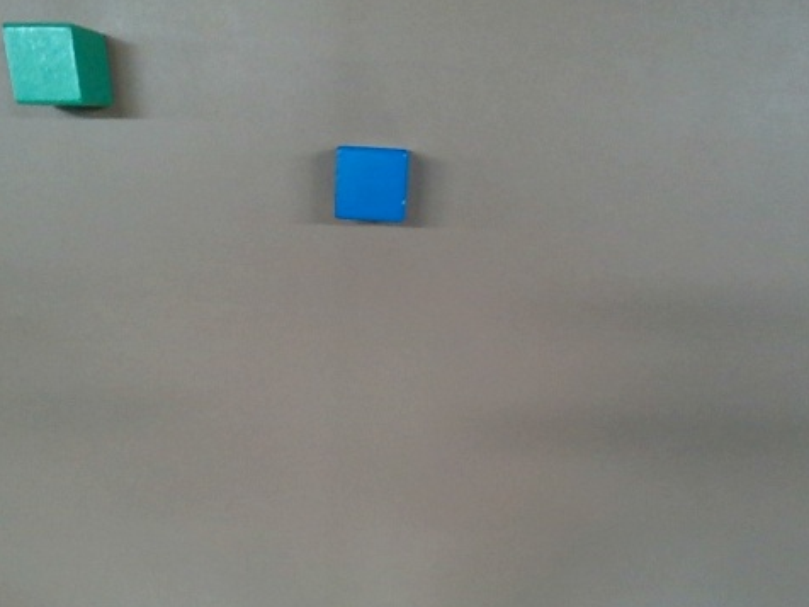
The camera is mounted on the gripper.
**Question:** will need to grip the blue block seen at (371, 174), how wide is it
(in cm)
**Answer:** roughly 5.1 cm

